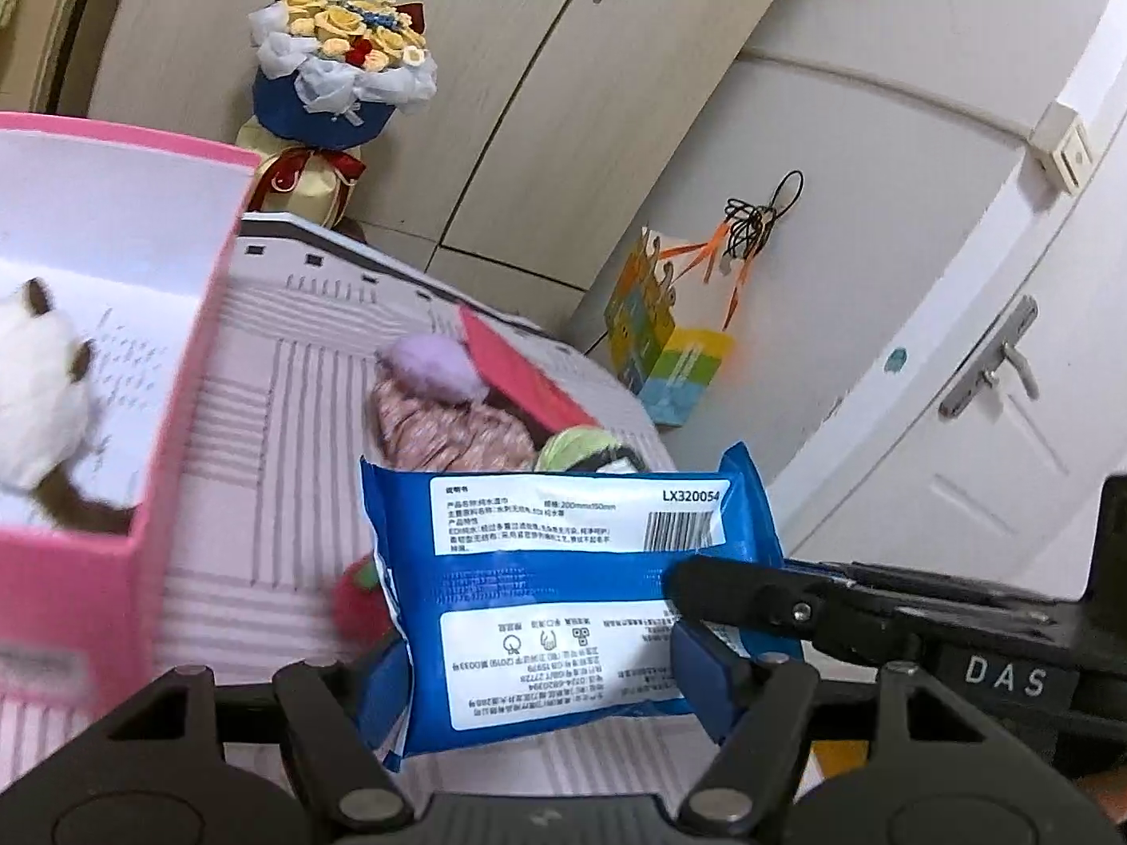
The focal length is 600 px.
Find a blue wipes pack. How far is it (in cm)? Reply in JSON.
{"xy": [560, 592], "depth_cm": 15.1}
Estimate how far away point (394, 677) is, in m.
0.123
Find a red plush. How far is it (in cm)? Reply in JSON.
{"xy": [360, 608], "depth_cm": 24.0}
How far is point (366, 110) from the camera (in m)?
0.611
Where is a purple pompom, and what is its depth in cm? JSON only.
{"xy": [428, 368], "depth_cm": 31.8}
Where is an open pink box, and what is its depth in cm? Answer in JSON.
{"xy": [57, 592], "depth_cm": 10.5}
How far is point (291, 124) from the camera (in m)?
0.585
